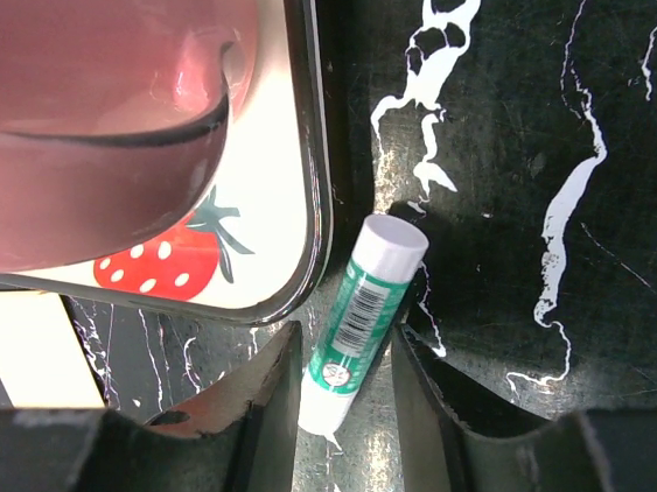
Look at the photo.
Would you need to slide right to line up with the strawberry-print tray seen at (243,260)? Write 1 for yes and 0 for no.
=> 0
Which way should I jog the tool to line it up with the glue stick seen at (390,246), left or right?
=> right
would 2.3 inches of forward travel leave the gripper short of the strawberry-print tray seen at (243,260)
Write 1 for yes and 0 for no.
=> 0
